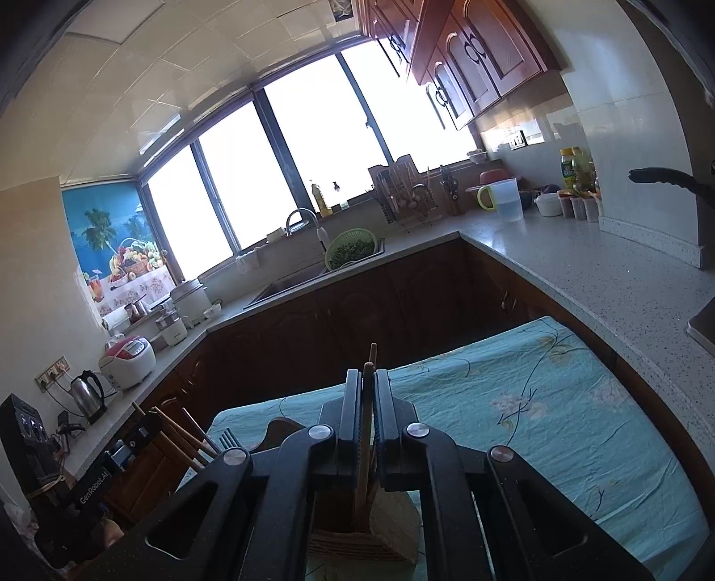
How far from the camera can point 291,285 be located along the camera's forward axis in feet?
5.39

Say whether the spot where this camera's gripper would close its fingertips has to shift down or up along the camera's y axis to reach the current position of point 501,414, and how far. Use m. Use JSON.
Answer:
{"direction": "down", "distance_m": 0.108}

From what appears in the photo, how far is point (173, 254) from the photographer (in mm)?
1974

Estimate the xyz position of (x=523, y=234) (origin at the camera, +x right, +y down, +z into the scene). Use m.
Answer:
(0.504, -0.226, 0.739)

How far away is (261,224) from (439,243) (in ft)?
4.47

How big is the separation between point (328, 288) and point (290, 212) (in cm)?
90.9

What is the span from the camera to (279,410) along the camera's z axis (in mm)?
519

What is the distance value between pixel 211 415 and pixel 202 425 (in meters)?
0.09

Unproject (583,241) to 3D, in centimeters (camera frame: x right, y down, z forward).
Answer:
(56.6, -16.8, 52.5)

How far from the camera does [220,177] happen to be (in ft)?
5.76

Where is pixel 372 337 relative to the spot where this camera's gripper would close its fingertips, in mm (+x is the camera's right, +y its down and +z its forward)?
(46, 112, 1198)

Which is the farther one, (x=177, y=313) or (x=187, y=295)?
(x=187, y=295)

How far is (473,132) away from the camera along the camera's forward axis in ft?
4.88

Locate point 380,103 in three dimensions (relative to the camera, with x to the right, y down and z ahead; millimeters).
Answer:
(115, -1377, 1495)

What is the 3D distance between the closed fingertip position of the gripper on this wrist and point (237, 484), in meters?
0.08

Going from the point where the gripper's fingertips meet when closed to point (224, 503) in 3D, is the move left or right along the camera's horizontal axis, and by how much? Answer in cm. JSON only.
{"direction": "left", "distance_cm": 3.6}

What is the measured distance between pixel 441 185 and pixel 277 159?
1143 mm

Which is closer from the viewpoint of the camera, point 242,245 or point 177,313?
point 177,313

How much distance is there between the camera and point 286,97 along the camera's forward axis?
1.50 m

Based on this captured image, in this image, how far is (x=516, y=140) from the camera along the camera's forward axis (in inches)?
43.63

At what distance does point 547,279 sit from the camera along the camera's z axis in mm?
457

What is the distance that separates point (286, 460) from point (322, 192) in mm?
1748

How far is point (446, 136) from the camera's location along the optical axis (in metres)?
1.50

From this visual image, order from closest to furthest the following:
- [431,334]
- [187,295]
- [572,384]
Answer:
[572,384]
[431,334]
[187,295]

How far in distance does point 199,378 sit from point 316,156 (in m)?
1.57

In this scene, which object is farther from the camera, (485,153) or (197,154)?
(197,154)

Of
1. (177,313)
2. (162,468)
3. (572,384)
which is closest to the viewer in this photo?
(572,384)
